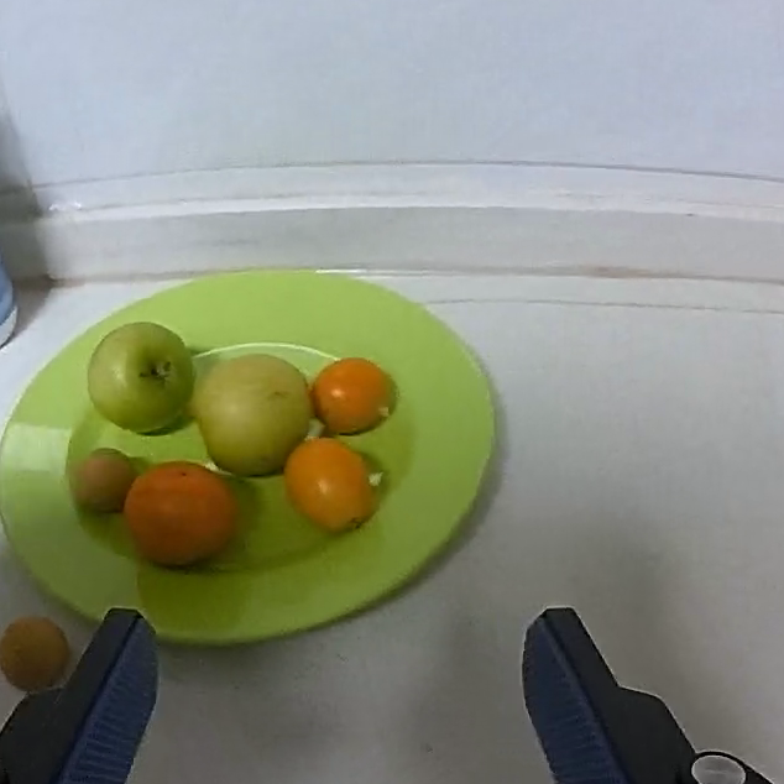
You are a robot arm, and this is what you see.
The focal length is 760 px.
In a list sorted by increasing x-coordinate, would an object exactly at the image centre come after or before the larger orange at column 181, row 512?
after
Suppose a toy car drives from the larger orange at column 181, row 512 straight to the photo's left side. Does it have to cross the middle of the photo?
no
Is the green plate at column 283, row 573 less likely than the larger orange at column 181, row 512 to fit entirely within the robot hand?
yes
